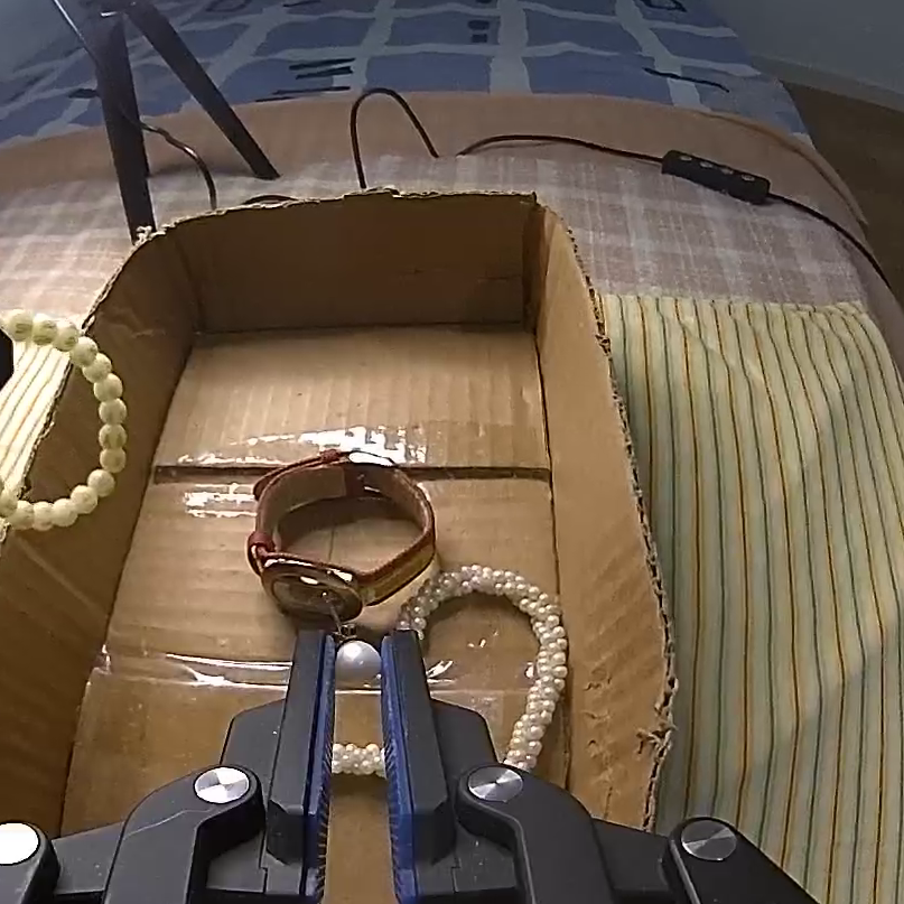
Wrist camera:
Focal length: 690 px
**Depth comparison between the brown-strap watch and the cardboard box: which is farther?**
cardboard box

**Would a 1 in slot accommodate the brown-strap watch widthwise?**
No.

